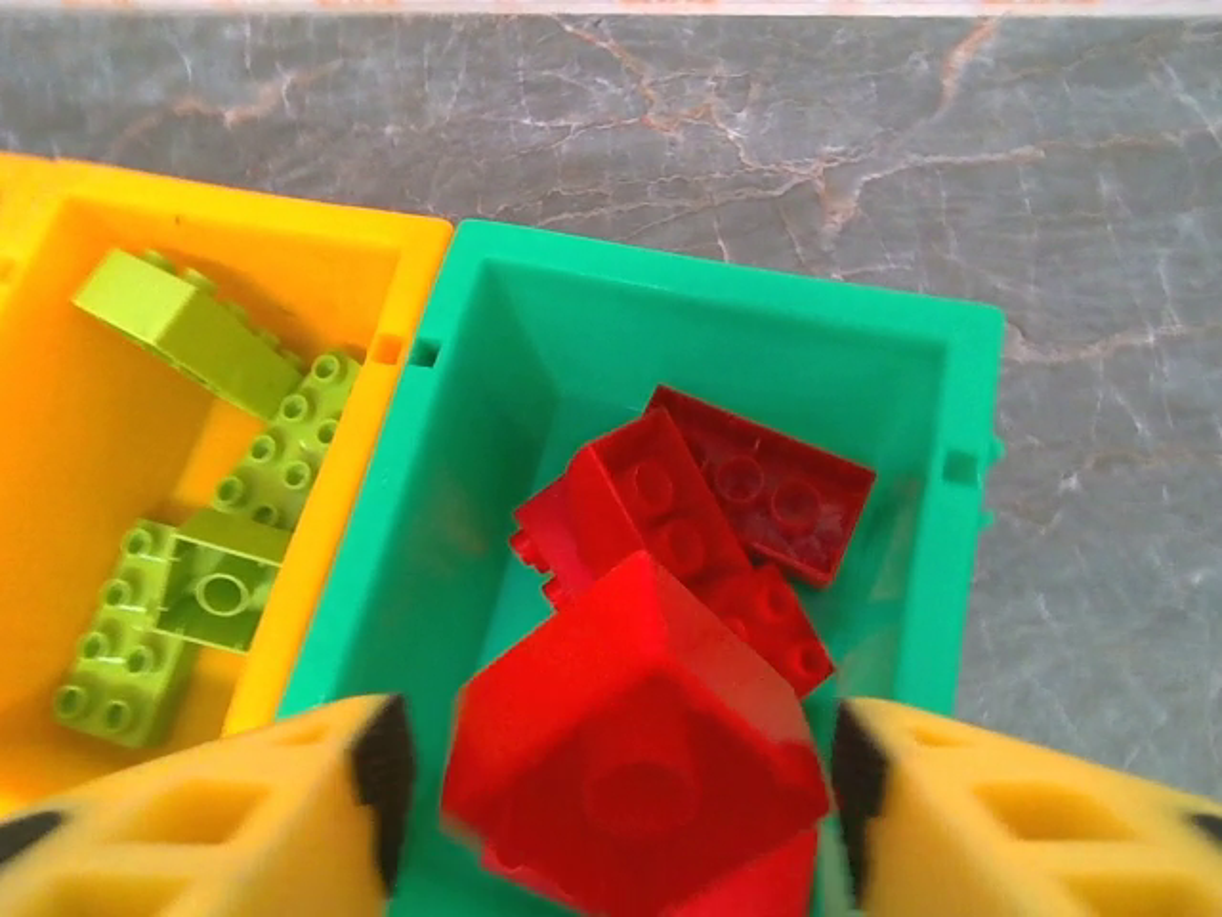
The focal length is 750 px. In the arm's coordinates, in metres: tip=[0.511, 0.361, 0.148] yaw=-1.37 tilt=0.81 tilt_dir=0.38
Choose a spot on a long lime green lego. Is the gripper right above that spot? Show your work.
Long lime green lego: at (172, 314)
Where the gripper would land: (621, 733)
Offset right in the image ≈ -0.128 m
Offset up in the image ≈ 0.100 m
Image right, in the arm's axes = (cos(yaw), sin(yaw)) = (cos(-1.37), sin(-1.37)) = (0.199, -0.980)
Image up, in the arm's axes = (-sin(yaw), cos(yaw)) = (0.980, 0.199)
Move = offset right * image right + offset up * image up = -0.128 * (0.199, -0.980) + 0.100 * (0.980, 0.199) = (0.073, 0.145) m
New position = tip + move = (0.511, 0.361) + (0.073, 0.145) = (0.584, 0.506) m
Distance to move = sqrt(0.073^2 + 0.145^2) = 0.162 m
Lined up (within 0.02 m)? 0.162 >= 0.02, so no
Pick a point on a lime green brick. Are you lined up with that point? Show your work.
Lime green brick: at (270, 486)
Where the gripper would land: (621, 733)
Offset right in the image ≈ -0.132 m
Offset up in the image ≈ 0.071 m
Image right, in the arm's axes = (cos(yaw), sin(yaw)) = (cos(-1.37), sin(-1.37)) = (0.199, -0.980)
Image up, in the arm's axes = (-sin(yaw), cos(yaw)) = (0.980, 0.199)
Move = offset right * image right + offset up * image up = -0.132 * (0.199, -0.980) + 0.071 * (0.980, 0.199) = (0.043, 0.143) m
New position = tip + move = (0.511, 0.361) + (0.043, 0.143) = (0.554, 0.504) m
Distance to move = sqrt(0.043^2 + 0.143^2) = 0.149 m
Lined up (within 0.02 m)? 0.149 >= 0.02, so no
